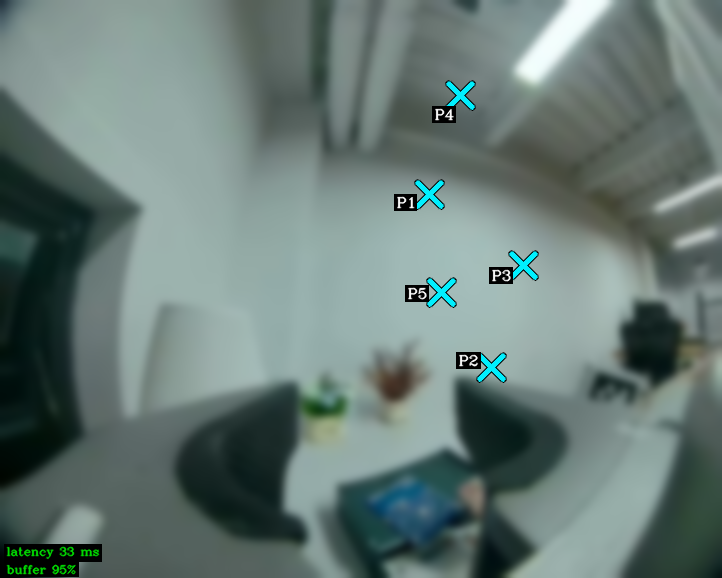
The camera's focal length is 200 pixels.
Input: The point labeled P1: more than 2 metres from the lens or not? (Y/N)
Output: N
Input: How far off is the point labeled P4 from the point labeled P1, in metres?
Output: 0.95
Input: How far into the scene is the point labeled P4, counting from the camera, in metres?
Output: 1.15
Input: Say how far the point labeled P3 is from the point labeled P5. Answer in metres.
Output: 0.83
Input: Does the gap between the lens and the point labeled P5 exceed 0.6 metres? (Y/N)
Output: Y
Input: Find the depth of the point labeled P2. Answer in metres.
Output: 1.31
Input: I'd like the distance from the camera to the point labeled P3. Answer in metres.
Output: 1.41
